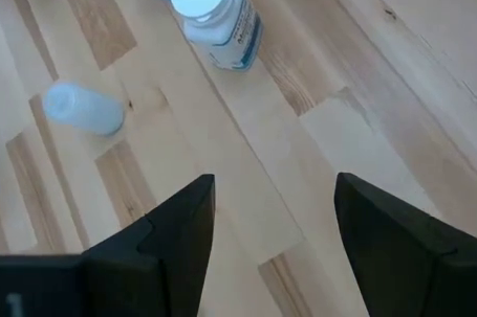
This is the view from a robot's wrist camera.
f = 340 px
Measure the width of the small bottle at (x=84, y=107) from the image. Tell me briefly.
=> Just about 34 mm.
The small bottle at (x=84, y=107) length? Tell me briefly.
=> 66 mm end to end.
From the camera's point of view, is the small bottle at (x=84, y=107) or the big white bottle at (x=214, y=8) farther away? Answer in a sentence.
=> It would be the small bottle.
